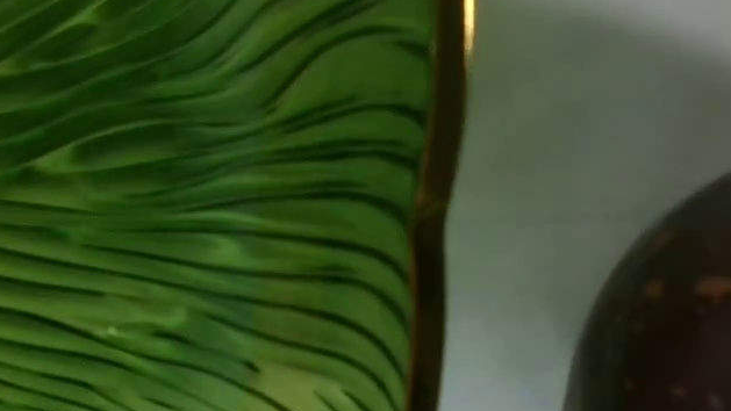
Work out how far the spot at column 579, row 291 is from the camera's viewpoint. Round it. Around 0.15 m.
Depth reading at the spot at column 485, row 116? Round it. Around 0.15 m.
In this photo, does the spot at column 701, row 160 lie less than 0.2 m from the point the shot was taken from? Yep.
